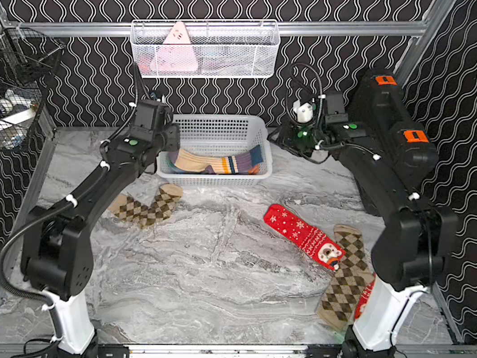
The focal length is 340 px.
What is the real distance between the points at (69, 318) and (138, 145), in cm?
32.4
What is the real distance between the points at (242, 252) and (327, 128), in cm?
43.9
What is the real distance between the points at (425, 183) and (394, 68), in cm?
37.6
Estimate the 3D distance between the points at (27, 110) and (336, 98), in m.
0.693
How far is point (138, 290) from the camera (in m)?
0.876
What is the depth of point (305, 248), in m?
0.929
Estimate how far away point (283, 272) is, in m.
0.901
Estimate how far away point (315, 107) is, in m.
0.725
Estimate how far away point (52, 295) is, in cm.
53.2
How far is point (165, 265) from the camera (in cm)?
91.4
